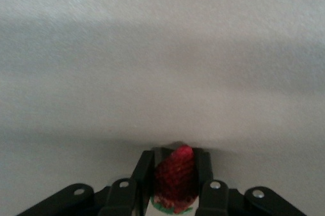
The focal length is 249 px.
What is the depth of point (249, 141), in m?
0.154
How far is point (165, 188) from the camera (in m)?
0.134
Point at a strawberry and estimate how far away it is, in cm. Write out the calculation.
Location: (175, 176)
Endpoints: (176, 149), (176, 213)
Size in pixels = 213 − 149 = 64 px
Real size ≈ 3.5 cm
Distance = focal length × real size ÷ size in pixels = 249 × 3.5 ÷ 64 = 13.6 cm
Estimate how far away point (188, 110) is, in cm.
15.2
